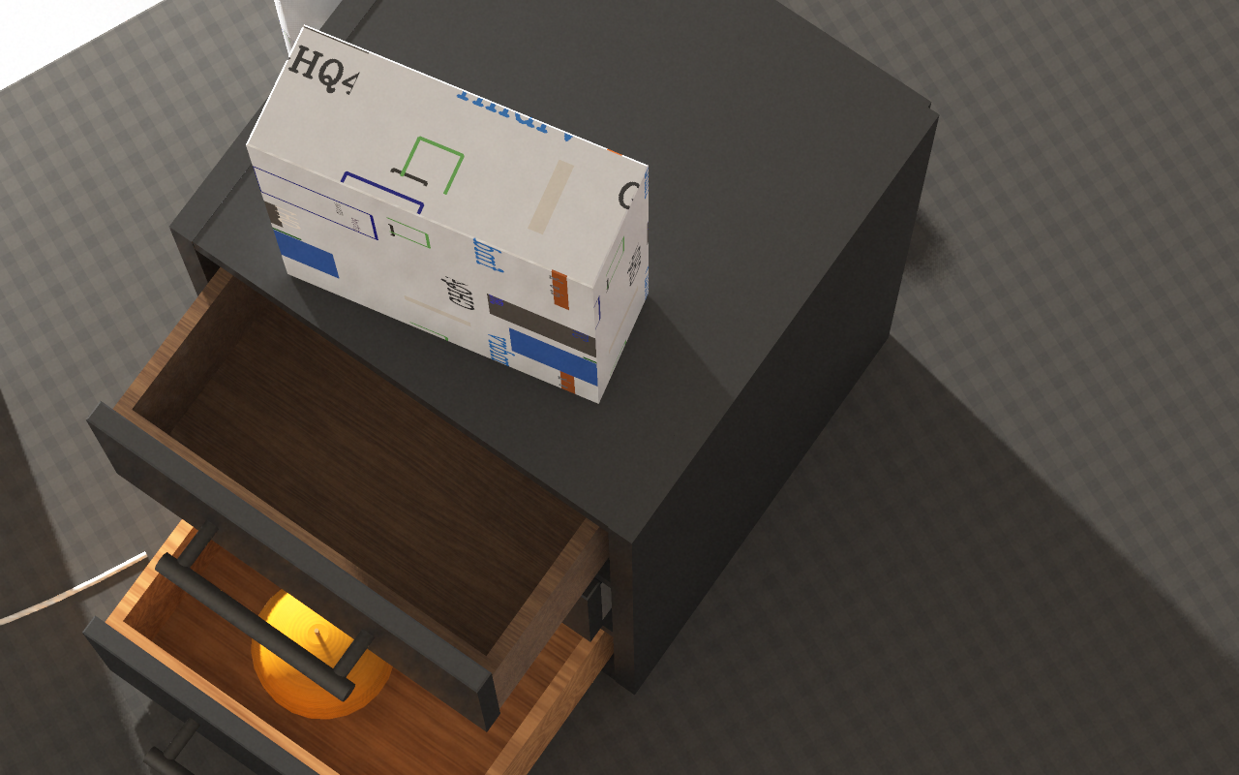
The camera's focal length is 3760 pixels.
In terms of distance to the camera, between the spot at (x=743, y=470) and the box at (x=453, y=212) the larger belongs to the spot at (x=743, y=470).
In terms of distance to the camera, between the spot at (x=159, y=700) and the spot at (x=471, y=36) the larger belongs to the spot at (x=159, y=700).
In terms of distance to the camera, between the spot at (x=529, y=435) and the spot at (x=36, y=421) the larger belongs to the spot at (x=36, y=421).
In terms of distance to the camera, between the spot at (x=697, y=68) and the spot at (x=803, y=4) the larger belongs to the spot at (x=803, y=4).
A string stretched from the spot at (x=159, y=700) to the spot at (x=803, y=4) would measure 2 feet.
